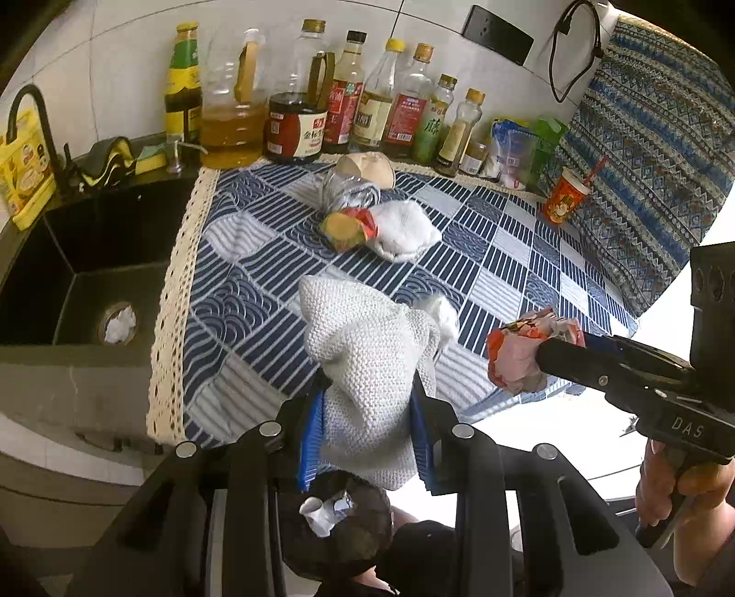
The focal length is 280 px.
Query: need distance the surface at x=454, y=76 to the surface at x=252, y=114
Report lengths in centimetres.
Result: about 40.7 centimeters
Query: Looking at this photo, what's the depth of the soft white knitted cloth at pixel x=368, y=349 (centimetres)?
Result: about 10.1 centimeters
Query: how far away is the surface at x=414, y=86 from the soft white knitted cloth at pixel x=368, y=349
Report lengths in centimetres.
Result: about 53.0 centimeters
Query: Report the depth value at the surface at x=454, y=76. Report lengths in centimetres.
Result: about 42.3 centimeters
Query: What distance is the surface at x=542, y=156 from the camera at (centimetres)?
Result: about 58.7 centimeters
Query: What's the straight distance from the surface at x=181, y=152 over to the surface at x=403, y=142 (centimetres)?
Result: about 42.1 centimeters
